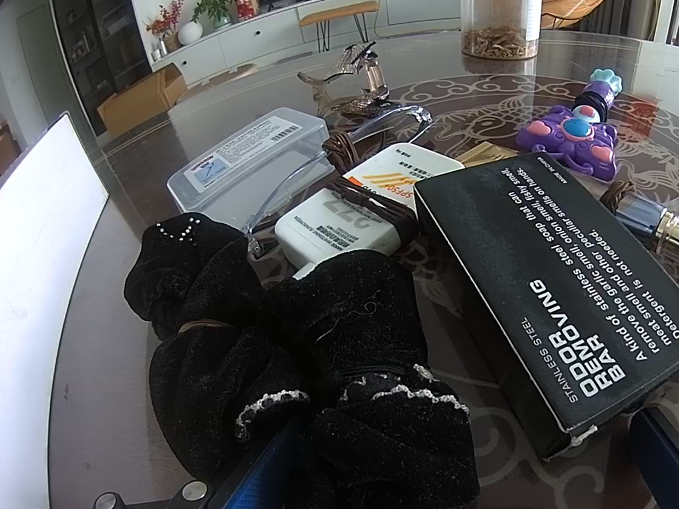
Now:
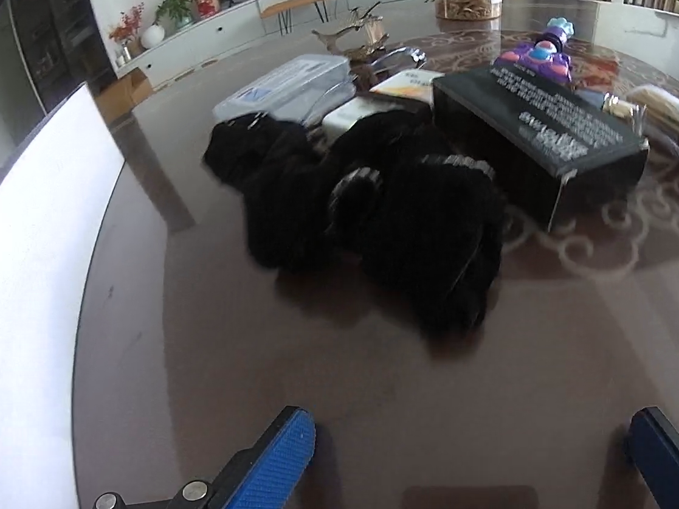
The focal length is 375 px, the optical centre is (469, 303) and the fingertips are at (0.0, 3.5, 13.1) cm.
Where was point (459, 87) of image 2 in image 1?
[452, 208]
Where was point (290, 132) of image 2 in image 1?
[223, 257]
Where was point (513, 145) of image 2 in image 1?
[513, 351]
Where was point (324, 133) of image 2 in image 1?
[277, 244]
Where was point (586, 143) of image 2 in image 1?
[626, 355]
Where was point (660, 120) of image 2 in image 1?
out of view
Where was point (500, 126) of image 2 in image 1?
[499, 309]
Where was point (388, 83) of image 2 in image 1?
[371, 165]
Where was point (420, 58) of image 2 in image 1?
[425, 118]
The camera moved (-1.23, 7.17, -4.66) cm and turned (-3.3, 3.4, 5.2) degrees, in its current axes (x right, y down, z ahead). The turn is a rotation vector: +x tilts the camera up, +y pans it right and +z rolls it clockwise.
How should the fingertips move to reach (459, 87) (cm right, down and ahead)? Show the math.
In image 1: (452, 208)
Lens distortion: too large to triangulate
Estimated depth ≈ 17.0 cm
Right of the camera ≈ -0.5 cm
Down from the camera ≈ -11.0 cm
Offset = (right, down, depth) − fingertips = (-0.5, -11.0, 17.0) − (0.0, 3.5, 13.1) = (-0.5, -14.5, 3.9) cm
Would closing now pinch that exact spot? no
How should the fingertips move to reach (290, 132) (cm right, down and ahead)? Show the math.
In image 1: (223, 257)
Lens distortion: too large to triangulate
Estimated depth ≈ 15.4 cm
Right of the camera ≈ -8.7 cm
Down from the camera ≈ -8.3 cm
Offset = (right, down, depth) − fingertips = (-8.7, -8.3, 15.4) − (0.0, 3.5, 13.1) = (-8.7, -11.8, 2.3) cm
Would closing now pinch that exact spot? no
